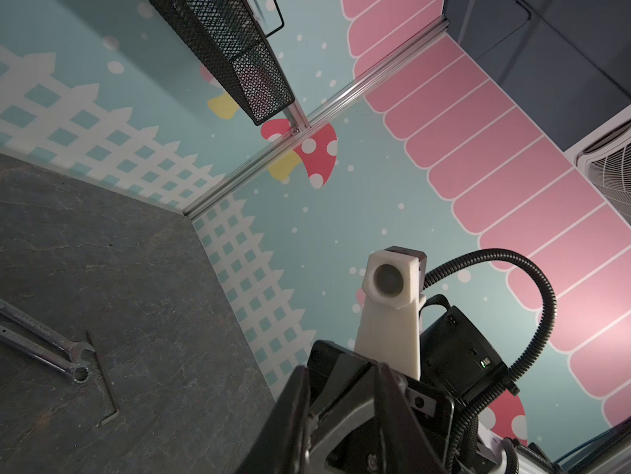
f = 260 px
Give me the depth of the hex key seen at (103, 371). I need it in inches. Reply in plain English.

Along the camera's viewing axis, the hex key seen at (103, 371) is 15.2 inches out.

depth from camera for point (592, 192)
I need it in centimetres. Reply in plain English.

The z-distance from the camera to point (592, 192) is 58.1 centimetres.

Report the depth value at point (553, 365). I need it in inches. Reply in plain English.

In camera coordinates, point (553, 365) has a depth of 22.1 inches.

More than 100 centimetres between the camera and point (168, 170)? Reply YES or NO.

NO.

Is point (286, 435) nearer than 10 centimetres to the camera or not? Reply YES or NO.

YES.

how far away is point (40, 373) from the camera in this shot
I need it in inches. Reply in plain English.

From where the picture was taken, point (40, 373) is about 13.1 inches away.

